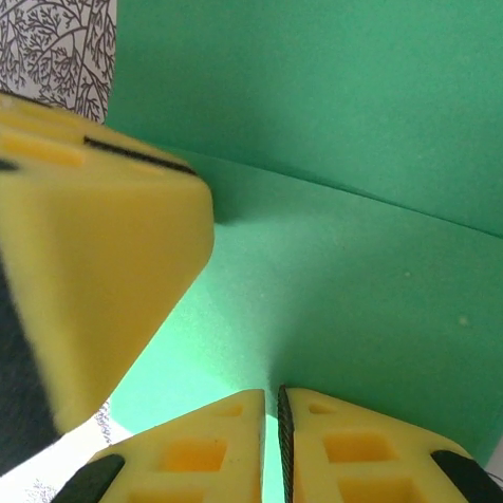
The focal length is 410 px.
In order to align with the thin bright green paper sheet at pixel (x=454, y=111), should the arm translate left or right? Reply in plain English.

To reach the thin bright green paper sheet at pixel (x=454, y=111), the hand has to go right.

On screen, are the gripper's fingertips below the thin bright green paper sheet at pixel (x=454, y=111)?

Yes.

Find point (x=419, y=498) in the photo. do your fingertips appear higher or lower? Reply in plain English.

In the photo, the fingertips appear higher than point (x=419, y=498).

